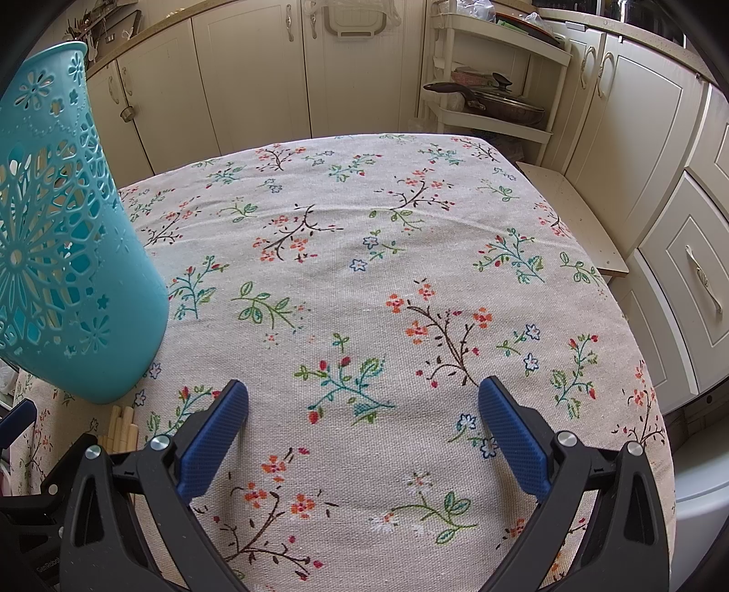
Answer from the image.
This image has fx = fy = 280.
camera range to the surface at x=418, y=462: 9.7 centimetres.
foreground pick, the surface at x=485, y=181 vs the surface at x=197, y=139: The surface at x=485, y=181.
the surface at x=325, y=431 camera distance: 10.5 centimetres.
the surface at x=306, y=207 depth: 18.3 centimetres.
